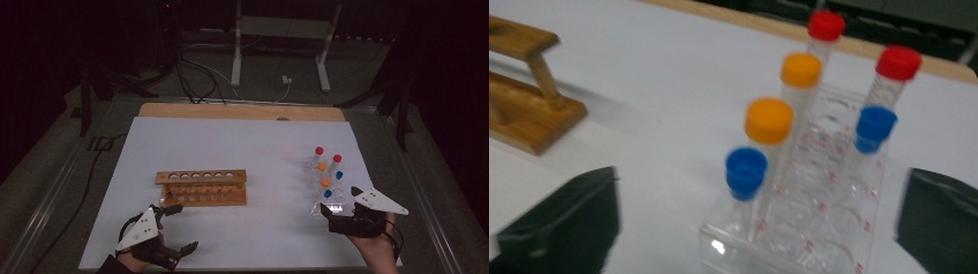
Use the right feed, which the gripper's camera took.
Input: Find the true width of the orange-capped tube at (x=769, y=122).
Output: 2.1 centimeters
